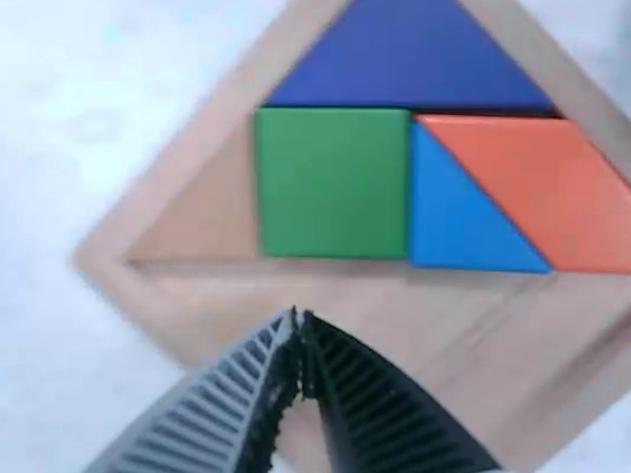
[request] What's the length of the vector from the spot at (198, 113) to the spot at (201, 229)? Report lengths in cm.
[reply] 3 centimetres.
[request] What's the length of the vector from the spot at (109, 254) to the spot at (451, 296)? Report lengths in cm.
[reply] 9 centimetres.
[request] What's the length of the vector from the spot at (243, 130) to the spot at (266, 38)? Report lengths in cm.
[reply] 2 centimetres.
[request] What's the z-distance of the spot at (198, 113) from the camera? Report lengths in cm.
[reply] 13 centimetres.
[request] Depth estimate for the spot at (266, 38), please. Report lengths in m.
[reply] 0.12 metres.
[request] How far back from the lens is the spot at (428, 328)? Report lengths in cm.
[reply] 14 centimetres.
